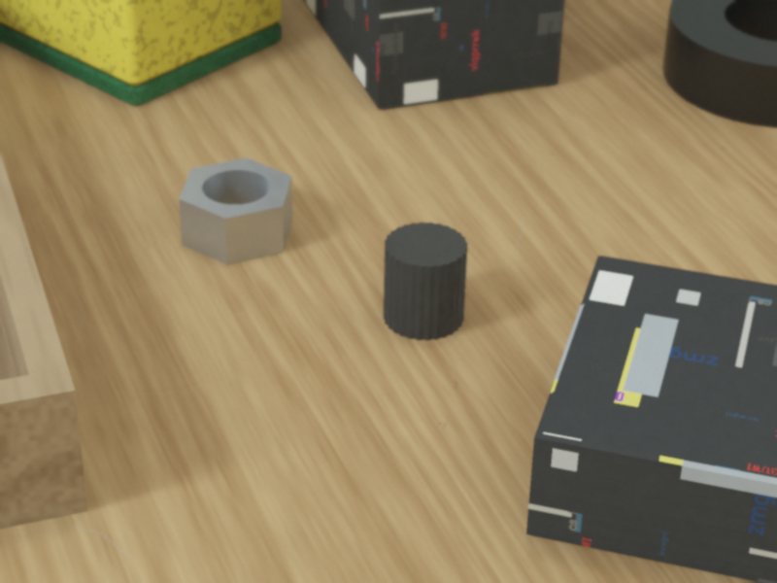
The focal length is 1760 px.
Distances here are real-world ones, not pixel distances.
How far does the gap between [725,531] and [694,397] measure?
0.027 meters

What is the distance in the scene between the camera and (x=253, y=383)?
1.283 feet

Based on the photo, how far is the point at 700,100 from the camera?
0.500 m

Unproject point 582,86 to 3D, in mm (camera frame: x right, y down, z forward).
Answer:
(57, -60, 512)

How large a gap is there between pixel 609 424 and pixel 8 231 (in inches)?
5.48

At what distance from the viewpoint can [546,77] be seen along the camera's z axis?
509 mm

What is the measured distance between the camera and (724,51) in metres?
0.490

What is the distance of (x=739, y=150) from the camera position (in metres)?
0.483

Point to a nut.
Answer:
(236,210)

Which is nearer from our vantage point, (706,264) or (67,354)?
(67,354)

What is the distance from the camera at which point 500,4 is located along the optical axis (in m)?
0.491

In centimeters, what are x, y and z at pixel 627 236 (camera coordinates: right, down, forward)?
(6.1, -1.4, 44.5)

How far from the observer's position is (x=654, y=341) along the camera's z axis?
36.2cm

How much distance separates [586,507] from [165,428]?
0.308 ft

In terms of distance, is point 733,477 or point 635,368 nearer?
point 733,477

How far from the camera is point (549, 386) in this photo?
15.43 inches

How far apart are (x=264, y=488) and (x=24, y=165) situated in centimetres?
14.9
